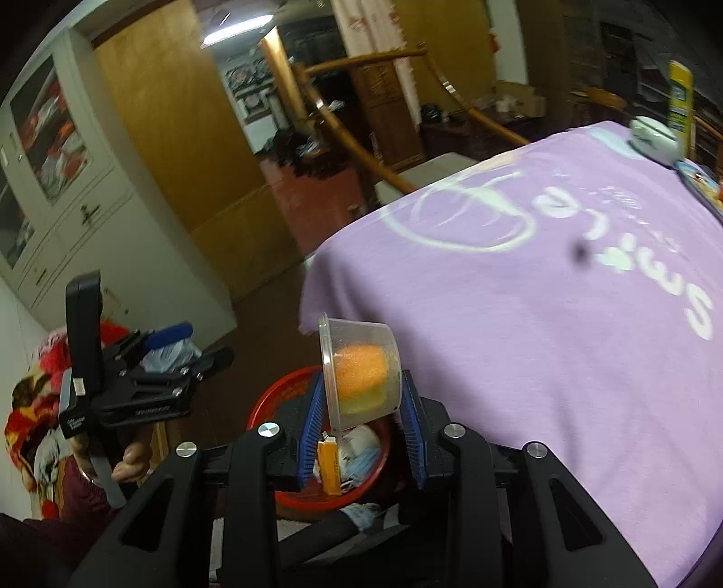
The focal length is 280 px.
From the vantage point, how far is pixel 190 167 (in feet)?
3.389

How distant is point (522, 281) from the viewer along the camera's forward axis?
17.5 cm

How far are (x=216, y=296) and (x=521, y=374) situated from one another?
1.338 metres

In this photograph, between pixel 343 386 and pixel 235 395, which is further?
pixel 235 395

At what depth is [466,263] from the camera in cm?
19.3

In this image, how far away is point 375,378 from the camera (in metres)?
0.113

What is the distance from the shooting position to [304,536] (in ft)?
0.679

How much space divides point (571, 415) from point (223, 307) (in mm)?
1366

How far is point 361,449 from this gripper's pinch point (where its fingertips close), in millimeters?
315

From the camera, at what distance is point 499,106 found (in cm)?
159.6

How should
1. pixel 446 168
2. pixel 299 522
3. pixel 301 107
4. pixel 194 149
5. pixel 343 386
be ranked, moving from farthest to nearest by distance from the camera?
pixel 301 107
pixel 194 149
pixel 446 168
pixel 299 522
pixel 343 386

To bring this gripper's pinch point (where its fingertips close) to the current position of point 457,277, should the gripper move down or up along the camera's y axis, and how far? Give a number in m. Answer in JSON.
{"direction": "up", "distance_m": 0.059}

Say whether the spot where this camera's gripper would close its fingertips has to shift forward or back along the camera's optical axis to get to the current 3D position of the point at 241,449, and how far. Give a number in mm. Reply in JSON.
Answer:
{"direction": "back", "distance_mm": 63}

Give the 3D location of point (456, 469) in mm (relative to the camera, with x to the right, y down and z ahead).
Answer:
(25, 43, 62)

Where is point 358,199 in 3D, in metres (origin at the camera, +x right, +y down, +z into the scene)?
(-0.044, -0.901, 2.176)

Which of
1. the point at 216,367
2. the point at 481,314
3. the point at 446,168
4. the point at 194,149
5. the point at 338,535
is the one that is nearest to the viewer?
the point at 481,314

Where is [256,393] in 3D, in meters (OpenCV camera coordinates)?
(-0.432, 0.345, 1.037)

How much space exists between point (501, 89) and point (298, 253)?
211.9cm

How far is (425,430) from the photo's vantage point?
0.258 feet

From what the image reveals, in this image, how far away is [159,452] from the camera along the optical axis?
27.67 inches

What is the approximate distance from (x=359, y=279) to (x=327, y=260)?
4.7 centimetres

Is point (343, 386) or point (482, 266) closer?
point (343, 386)

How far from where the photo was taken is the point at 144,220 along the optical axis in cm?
76.1

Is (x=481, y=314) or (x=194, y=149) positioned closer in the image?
(x=481, y=314)

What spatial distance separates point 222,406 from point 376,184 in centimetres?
104.0

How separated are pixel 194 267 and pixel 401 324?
1203mm

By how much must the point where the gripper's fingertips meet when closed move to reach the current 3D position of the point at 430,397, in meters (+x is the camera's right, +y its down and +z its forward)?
(0.039, 0.016, 0.027)
